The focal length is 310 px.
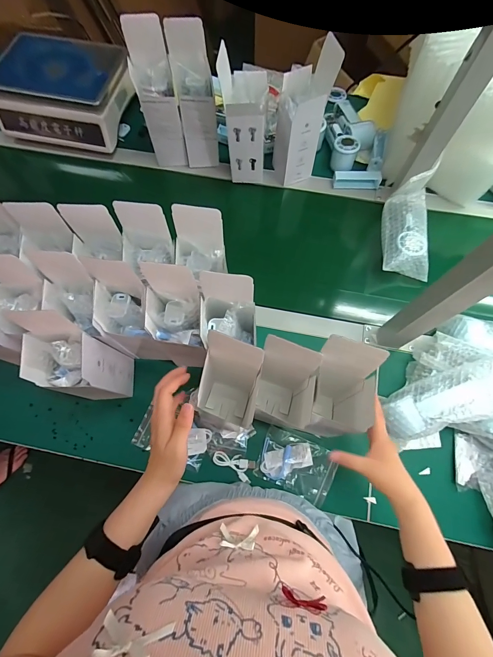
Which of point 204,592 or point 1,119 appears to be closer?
point 204,592

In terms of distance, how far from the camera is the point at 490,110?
52.5 centimetres

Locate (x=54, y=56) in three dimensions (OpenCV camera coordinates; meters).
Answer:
(-0.425, -0.603, 0.688)

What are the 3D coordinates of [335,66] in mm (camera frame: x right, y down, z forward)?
(148, -433, 512)

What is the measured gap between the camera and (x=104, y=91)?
65.2 cm

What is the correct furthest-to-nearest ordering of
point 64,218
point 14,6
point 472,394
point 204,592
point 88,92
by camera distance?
1. point 14,6
2. point 88,92
3. point 472,394
4. point 64,218
5. point 204,592

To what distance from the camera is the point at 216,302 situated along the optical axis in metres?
0.432

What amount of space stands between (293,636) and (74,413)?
500mm

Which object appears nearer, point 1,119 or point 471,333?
point 471,333

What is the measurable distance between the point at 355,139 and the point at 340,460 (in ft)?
2.146

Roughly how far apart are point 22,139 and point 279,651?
1065mm

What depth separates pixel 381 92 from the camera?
772 millimetres

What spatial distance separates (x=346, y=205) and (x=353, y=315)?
0.430m

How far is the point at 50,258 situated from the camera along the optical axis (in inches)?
17.19

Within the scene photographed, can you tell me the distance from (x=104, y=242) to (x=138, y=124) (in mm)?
501

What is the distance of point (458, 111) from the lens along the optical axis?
0.495m

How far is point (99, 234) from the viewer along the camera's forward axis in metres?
0.448

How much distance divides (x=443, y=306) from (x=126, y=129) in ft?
2.644

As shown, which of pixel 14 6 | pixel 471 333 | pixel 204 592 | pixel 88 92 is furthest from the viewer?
pixel 14 6

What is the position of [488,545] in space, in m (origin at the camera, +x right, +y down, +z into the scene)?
(0.381, 0.341, 0.488)

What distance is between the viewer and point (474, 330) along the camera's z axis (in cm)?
53.8

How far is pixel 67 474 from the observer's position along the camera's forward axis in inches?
58.98

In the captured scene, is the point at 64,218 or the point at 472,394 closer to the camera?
the point at 64,218
